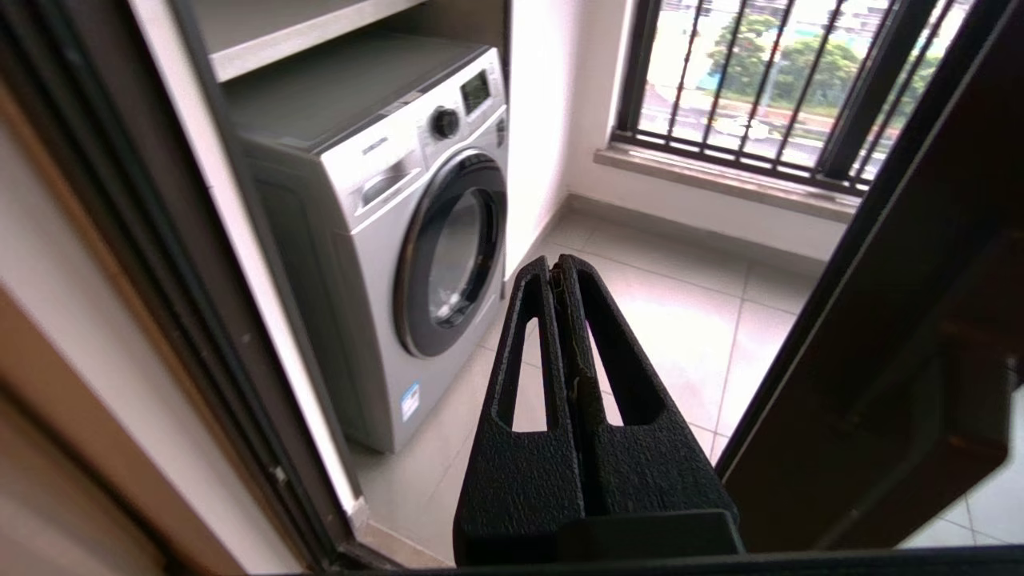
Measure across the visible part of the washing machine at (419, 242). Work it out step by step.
Actual size ≈ 78.1 cm
Edge pixels: (346, 42), (463, 362)
Apparent size = √((463 - 346)² + (362 - 42)²) = 341 px
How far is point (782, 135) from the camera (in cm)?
156.6
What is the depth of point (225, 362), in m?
0.643
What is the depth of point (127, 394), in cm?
57.9
